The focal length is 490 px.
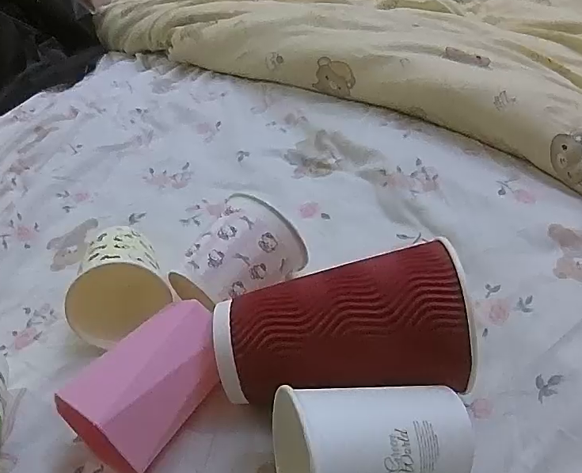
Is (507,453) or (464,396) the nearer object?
(507,453)

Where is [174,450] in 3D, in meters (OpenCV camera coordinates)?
(-0.065, 0.118, 0.248)

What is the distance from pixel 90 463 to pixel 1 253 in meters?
0.26

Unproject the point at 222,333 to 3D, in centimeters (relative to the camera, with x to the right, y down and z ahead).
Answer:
(-3.5, 4.9, 24.4)

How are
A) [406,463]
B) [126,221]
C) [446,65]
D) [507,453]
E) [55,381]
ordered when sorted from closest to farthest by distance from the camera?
[406,463], [507,453], [55,381], [126,221], [446,65]

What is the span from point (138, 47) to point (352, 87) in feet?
1.78

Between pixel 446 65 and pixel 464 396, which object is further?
pixel 446 65

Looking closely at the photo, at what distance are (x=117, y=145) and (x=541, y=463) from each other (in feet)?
1.75

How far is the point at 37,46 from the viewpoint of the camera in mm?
1000

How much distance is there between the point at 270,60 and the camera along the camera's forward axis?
0.61 metres

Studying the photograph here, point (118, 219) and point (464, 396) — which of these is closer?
point (464, 396)

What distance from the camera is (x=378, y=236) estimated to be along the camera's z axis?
384mm

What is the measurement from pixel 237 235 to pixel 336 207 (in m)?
0.14

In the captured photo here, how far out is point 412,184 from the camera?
0.41m

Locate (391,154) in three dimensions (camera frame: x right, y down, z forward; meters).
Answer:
(0.094, -0.079, 0.448)

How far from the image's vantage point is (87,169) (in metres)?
0.52

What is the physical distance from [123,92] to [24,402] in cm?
54.9

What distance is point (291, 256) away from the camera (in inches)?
12.43

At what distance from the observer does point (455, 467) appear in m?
0.19

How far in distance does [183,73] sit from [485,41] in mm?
450

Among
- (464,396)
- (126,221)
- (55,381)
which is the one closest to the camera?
(464,396)

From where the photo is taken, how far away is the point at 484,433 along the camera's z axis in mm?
229

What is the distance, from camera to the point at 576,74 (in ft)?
1.59
